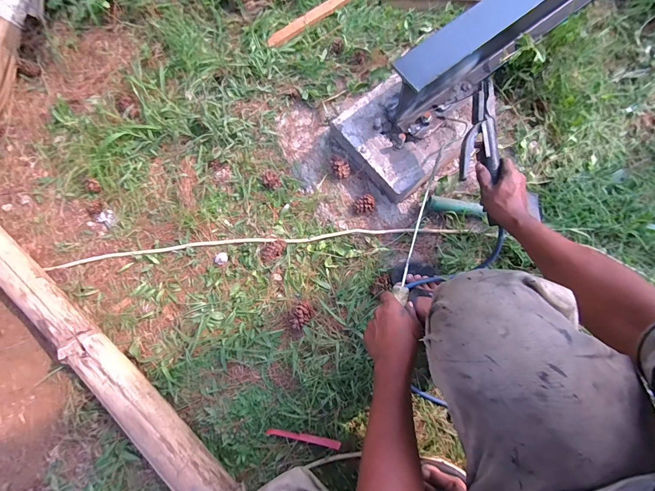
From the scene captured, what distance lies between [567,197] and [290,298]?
2.295ft

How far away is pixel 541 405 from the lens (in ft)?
0.765

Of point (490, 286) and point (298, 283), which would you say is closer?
point (490, 286)

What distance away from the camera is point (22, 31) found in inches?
36.19

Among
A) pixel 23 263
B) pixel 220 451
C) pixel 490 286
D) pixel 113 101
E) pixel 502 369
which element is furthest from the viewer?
pixel 113 101

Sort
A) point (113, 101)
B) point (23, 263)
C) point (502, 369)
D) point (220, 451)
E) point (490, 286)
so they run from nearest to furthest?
point (502, 369)
point (490, 286)
point (220, 451)
point (23, 263)
point (113, 101)

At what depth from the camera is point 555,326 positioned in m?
0.241

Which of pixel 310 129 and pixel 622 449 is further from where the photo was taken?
pixel 310 129

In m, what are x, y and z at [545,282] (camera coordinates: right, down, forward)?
(0.210, 0.036, 0.290)

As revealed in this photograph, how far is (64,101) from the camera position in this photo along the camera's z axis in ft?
2.789

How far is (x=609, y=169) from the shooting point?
0.761 m

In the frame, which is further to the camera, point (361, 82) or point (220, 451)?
point (361, 82)

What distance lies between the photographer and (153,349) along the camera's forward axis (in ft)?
2.335

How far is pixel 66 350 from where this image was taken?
64.4cm

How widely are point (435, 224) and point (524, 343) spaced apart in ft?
1.754

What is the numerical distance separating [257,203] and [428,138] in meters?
0.439

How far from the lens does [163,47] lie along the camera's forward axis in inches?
34.88

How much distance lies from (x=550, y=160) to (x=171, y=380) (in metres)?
1.034

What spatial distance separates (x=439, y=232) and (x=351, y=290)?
250 millimetres

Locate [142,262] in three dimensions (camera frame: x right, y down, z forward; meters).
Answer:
(-0.441, 0.042, 0.759)

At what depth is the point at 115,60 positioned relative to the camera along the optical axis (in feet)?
2.977

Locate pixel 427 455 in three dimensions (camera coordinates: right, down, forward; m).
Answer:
(0.209, 0.435, 0.624)

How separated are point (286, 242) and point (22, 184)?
70.3cm
